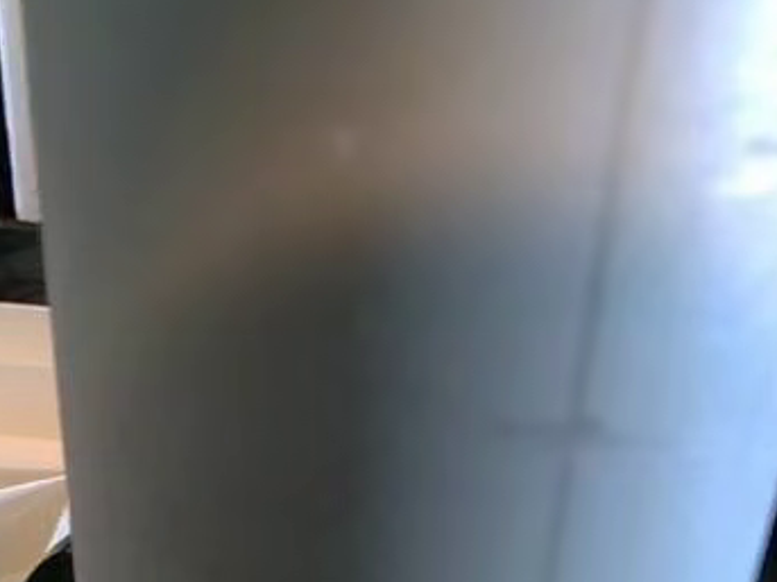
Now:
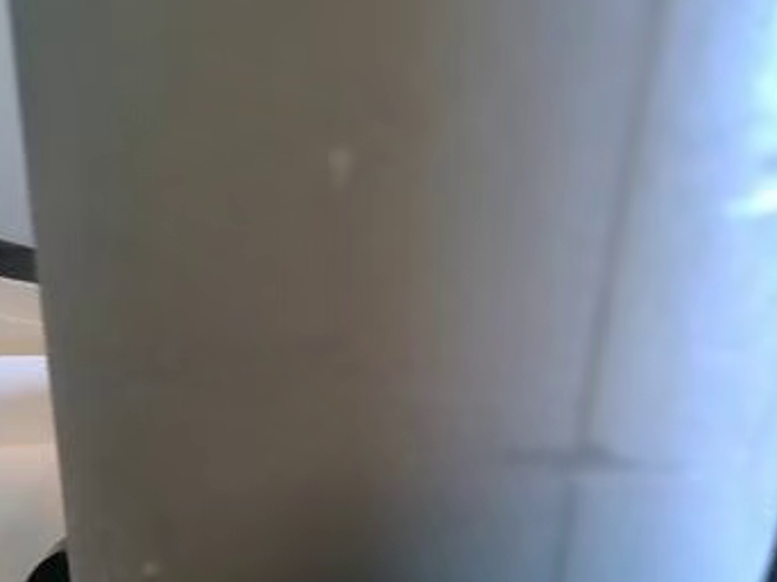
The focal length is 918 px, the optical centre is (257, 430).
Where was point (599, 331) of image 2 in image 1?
moved
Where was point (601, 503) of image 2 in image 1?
moved
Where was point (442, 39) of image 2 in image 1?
out of view
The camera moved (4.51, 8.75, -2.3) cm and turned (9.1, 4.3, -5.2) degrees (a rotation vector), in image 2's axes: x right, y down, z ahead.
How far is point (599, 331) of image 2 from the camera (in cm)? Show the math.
Match in image 1: it moved, so can't triangulate
Depth by eye: about 5.0 cm
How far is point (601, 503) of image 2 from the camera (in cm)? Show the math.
Match in image 1: it moved, so can't triangulate
Depth by eye: about 5.3 cm
